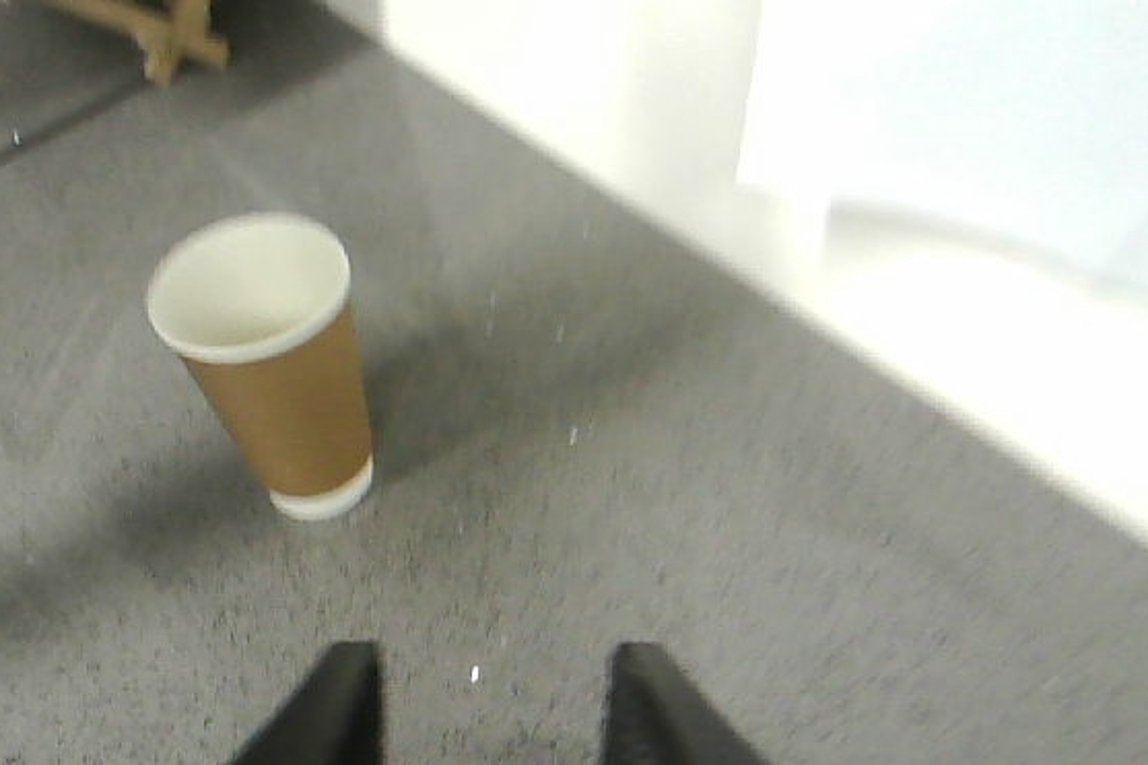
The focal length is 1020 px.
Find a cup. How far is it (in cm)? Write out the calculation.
Location: (250, 293)
Opposite edges: (207, 227), (371, 467)
Apparent size = sqrt((371 - 207)**2 + (467 - 227)**2) = 291 px
Physical size ~ 13.7 cm
Distance = focal length * physical size / apparent size = 1020 * 13.7 / 291 = 48.0 cm
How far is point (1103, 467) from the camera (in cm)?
47.1
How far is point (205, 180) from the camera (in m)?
0.75
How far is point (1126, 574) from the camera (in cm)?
49.0
